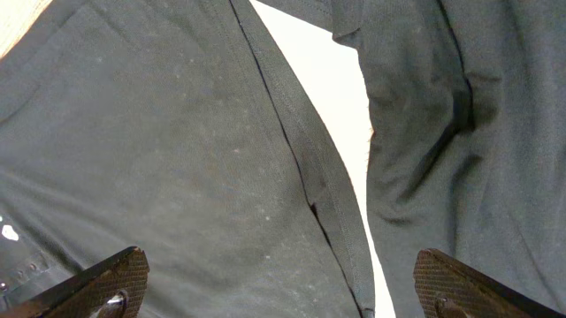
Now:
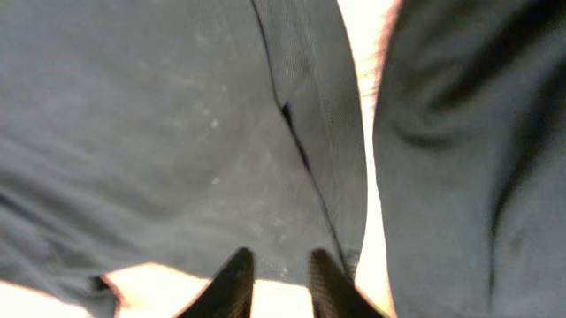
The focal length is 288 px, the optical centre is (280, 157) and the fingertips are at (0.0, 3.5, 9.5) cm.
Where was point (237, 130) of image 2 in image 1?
[283, 221]
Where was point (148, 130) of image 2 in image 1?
[221, 224]
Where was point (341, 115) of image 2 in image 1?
[347, 209]
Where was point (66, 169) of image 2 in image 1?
[155, 256]
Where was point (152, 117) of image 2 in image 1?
[226, 216]
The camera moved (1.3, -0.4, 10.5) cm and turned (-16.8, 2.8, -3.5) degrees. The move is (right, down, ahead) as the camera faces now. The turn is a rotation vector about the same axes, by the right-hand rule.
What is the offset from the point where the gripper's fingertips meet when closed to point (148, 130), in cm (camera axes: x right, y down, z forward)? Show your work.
In image 1: (221, 224)
Lens distortion: small
Without the rotation = (221, 224) rotated by (16.8, -2.8, 3.5) degrees = (206, 135)
Parallax in x = 206 - 148 = 58 px
Pixels from centre = 206 - 280 = -74 px
Depth = (focal length * move right - pixels from centre * move ahead) / parallax = (288 * 1.3 - (-74) * 10.5) / 58 = (374.4 - (-777)) / 58 = 1151.4 / 58 = 19.9 cm
Right of the camera = (x - centre x) * depth / focal length = (148 - 280) * 19.9 / 288 = -9.1 cm
Down from the camera = (y - centre y) * depth / focal length = (130 - 157) * 19.9 / 288 = -1.9 cm
From the fingertips = (right, down, depth) - fingertips = (-9.1, -1.9, 19.9) - (0.0, 3.5, 9.5) = (-9.1, -5.4, 10.4) cm
Between the fingers? no
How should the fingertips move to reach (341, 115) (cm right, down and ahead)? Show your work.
In image 1: (347, 209)
Lens distortion: small, but the shift is too small to rely on once the turn is undone
Depth: about 15.1 cm
Right of the camera = (x - centre x) * depth / focal length = (341 - 280) * 15.1 / 288 = 3.2 cm
Down from the camera = (y - centre y) * depth / focal length = (115 - 157) * 15.1 / 288 = -2.2 cm
From the fingertips = (right, down, depth) - fingertips = (3.2, -2.2, 15.1) - (0.0, 3.5, 9.5) = (3.2, -5.7, 5.6) cm
Between the fingers? no
